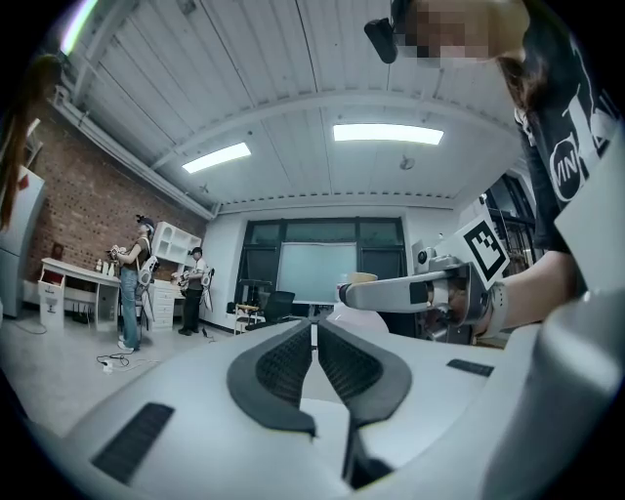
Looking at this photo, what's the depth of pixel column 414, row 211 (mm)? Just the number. 2561
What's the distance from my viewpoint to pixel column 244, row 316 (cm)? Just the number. 243.0
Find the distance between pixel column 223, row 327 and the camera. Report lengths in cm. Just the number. 247.5
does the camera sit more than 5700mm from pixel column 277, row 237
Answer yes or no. no
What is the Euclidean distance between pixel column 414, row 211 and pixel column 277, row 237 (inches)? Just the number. 115.1
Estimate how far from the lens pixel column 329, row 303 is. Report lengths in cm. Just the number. 269.6
